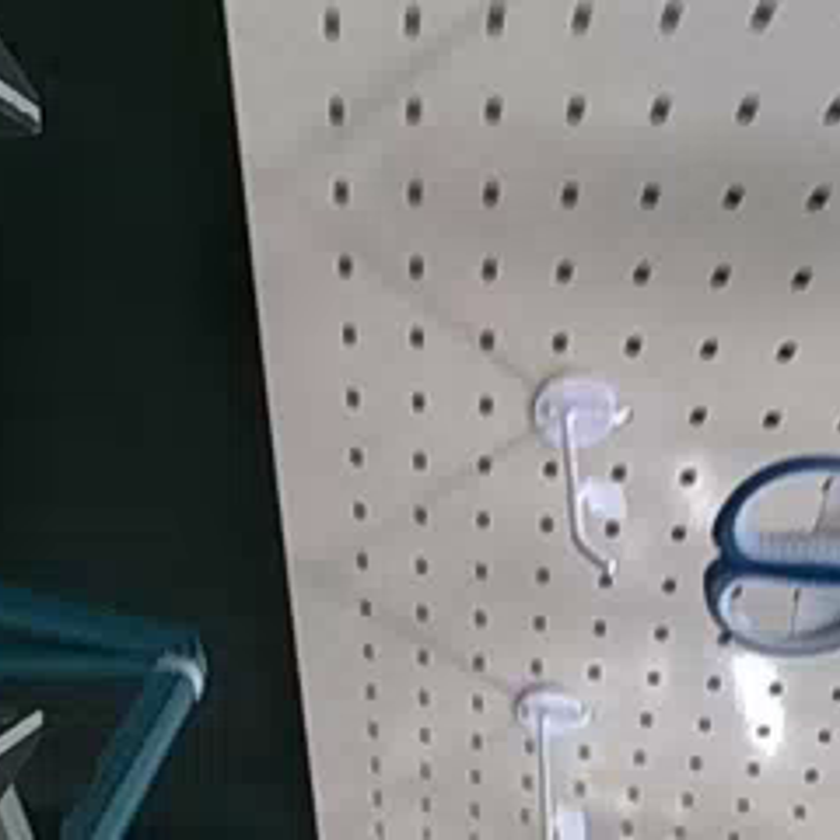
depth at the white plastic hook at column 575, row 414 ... 313 millimetres.
